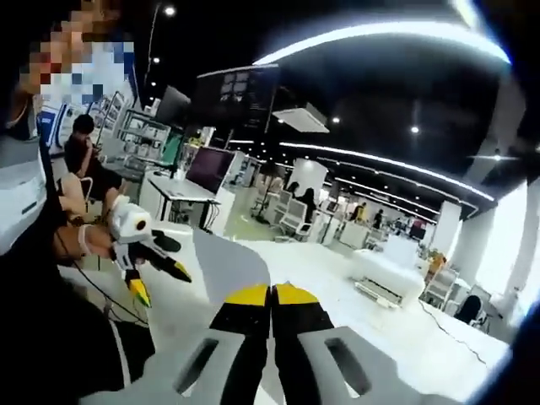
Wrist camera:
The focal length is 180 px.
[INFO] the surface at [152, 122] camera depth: 380 centimetres
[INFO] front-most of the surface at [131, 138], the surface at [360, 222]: the surface at [131, 138]
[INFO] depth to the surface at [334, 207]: 365 centimetres
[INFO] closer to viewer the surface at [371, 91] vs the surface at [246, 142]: the surface at [371, 91]
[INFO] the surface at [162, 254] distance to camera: 30 centimetres
